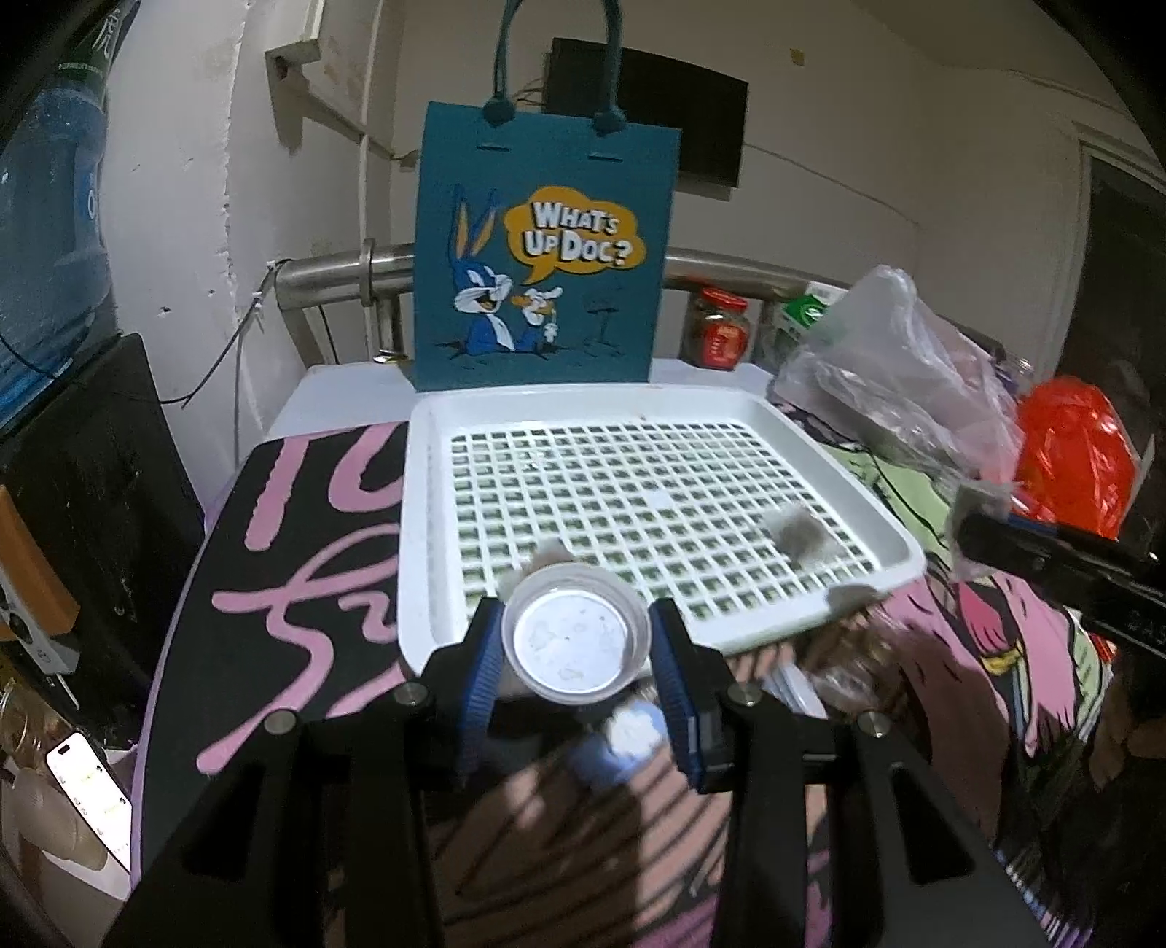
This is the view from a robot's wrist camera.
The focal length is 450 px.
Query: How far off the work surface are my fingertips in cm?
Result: 8.1 cm
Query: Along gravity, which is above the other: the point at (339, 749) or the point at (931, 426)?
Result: The point at (339, 749)
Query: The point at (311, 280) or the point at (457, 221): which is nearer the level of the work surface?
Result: The point at (311, 280)
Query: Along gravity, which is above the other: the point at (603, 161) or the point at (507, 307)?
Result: The point at (603, 161)
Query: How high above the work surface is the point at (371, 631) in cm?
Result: 0.0 cm
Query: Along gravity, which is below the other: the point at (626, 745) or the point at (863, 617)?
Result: The point at (863, 617)
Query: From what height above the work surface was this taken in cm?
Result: 18.7 cm
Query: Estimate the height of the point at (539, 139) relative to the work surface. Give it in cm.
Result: 25.5 cm
